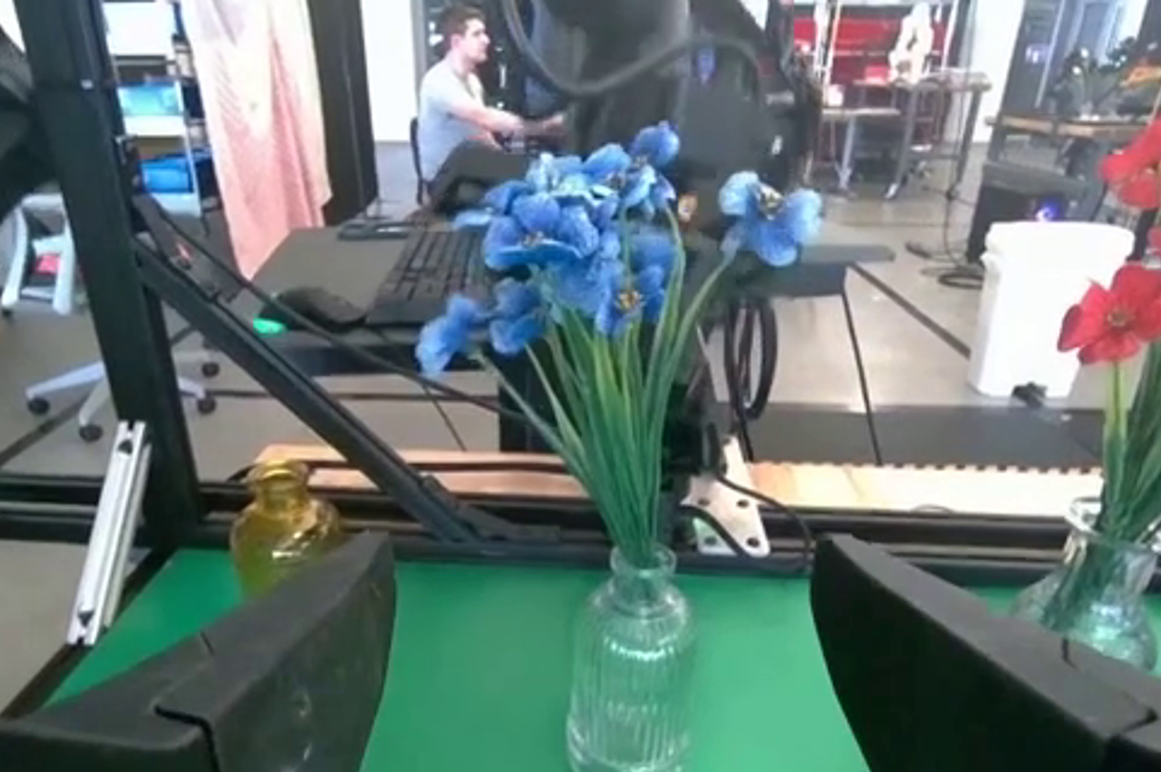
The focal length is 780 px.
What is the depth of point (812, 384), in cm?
303.7
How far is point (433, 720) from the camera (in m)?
0.444
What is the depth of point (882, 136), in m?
4.509
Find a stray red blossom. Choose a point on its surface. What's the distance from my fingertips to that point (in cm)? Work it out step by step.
Where the fingertips would meet: at (610, 572), depth ≈ 10.9 cm
Stray red blossom: at (1128, 314), depth ≈ 26.4 cm
Forward = object depth − fingertip depth = 26.4 − 10.9 = 15.5 cm
Right of the fingertips ≈ 19.4 cm
Down from the fingertips ≈ -6.2 cm
Straight-line distance = √(forward² + right² + down²) = √(15.5² + 19.4² + (-6.2)²) = 25.6 cm
